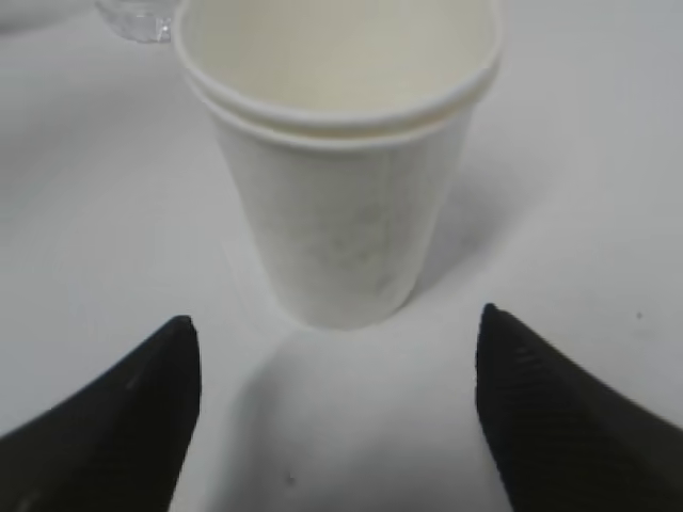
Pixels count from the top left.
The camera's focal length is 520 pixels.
Input: Let me know the depth of the spot at pixel (510, 479). In mm, please.
Output: Approximately 104 mm
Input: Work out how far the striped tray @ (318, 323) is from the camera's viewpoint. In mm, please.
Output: No striped tray in view
Input: What is the depth value of the paper cup @ (343, 203)? In mm, please.
Output: Approximately 120 mm
